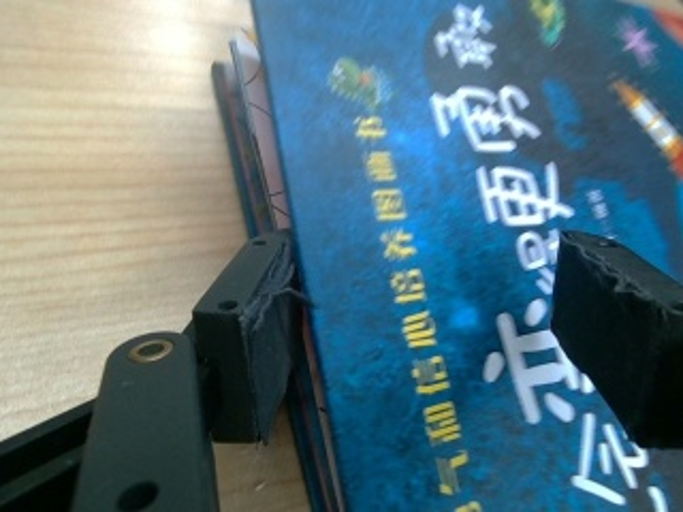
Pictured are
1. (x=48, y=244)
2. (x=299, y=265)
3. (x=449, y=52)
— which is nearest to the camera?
(x=299, y=265)

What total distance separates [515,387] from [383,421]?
0.030 m

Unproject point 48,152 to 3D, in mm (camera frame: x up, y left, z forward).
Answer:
(27, 76, 127)

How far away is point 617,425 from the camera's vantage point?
97 millimetres

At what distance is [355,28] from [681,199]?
0.129 metres

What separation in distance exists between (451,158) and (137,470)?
97 mm

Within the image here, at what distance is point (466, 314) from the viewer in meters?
0.097

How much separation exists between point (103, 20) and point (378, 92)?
0.104m

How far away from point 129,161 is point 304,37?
0.197 ft

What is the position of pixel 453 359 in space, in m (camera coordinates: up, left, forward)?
(-0.021, -0.023, 0.093)

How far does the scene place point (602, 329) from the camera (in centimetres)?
7.8

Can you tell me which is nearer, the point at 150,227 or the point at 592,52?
the point at 150,227

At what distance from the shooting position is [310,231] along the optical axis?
95mm

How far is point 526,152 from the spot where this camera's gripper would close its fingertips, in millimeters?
51

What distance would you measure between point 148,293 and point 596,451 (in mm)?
108

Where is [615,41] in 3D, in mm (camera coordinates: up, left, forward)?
(86, -110, 176)

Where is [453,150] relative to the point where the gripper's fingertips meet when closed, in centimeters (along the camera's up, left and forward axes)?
(3.0, -1.0, 0.9)

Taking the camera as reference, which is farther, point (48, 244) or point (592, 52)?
point (592, 52)

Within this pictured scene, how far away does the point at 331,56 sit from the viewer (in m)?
0.115

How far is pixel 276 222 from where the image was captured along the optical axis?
106 mm

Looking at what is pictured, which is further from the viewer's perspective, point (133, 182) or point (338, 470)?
point (133, 182)

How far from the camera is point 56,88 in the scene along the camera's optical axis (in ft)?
0.456

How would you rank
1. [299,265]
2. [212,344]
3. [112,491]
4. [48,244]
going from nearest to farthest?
[112,491] → [212,344] → [299,265] → [48,244]

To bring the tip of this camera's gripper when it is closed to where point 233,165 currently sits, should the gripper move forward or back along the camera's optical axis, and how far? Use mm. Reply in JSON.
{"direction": "forward", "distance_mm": 35}

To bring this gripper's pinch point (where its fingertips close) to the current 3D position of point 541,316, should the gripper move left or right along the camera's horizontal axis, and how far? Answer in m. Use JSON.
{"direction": "right", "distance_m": 0.026}

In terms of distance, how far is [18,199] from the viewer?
118mm

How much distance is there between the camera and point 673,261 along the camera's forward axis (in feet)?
0.456
